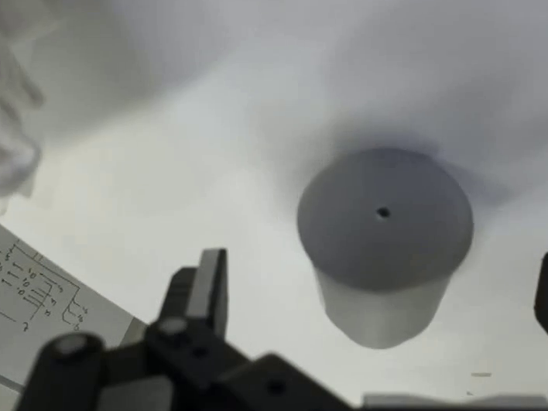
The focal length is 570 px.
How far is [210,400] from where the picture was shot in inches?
3.80

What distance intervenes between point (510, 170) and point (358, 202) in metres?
0.04

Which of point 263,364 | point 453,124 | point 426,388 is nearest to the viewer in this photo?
point 263,364

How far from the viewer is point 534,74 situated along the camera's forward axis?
133mm

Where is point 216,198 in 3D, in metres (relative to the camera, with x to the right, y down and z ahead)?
(-0.021, -0.003, 0.208)

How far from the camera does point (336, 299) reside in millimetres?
161

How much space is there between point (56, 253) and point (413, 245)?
19.9 centimetres

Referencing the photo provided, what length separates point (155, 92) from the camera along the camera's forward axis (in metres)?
0.17

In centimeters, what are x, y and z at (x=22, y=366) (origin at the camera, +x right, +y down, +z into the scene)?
(-58.9, 37.8, 133.4)

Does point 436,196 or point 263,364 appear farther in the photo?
point 436,196

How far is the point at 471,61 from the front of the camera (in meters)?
0.14

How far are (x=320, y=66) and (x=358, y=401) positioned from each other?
24.2cm

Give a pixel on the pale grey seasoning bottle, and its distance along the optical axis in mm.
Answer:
(385, 251), 146 mm

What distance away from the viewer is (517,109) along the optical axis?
143 millimetres

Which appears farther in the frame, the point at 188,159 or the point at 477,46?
the point at 188,159

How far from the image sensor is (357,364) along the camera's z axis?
294 mm

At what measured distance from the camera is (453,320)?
9.20 inches

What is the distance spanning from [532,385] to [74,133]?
0.23m
